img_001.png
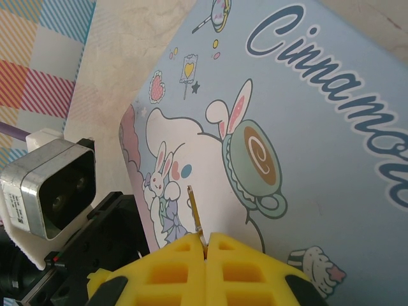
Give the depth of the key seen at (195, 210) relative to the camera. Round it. Somewhere near 11 centimeters.
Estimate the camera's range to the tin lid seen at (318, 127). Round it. The depth is 8 centimeters.
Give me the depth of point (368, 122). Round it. It's roughly 7 centimeters from the lens.
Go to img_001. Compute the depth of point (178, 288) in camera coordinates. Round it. Depth: 6 centimeters.
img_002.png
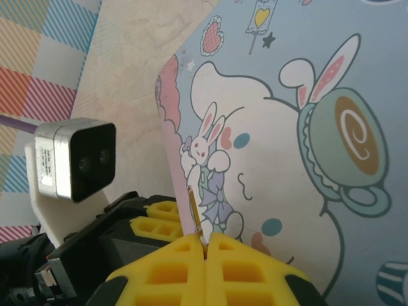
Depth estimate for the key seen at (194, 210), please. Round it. Somewhere near 11 centimeters.
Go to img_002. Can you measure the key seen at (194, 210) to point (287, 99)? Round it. The distance is about 6 centimeters.
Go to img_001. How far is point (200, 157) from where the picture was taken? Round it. Roughly 11 centimeters from the viewpoint.
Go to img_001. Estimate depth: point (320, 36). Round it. Roughly 8 centimeters.
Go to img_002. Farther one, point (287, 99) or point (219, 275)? It would be point (287, 99).
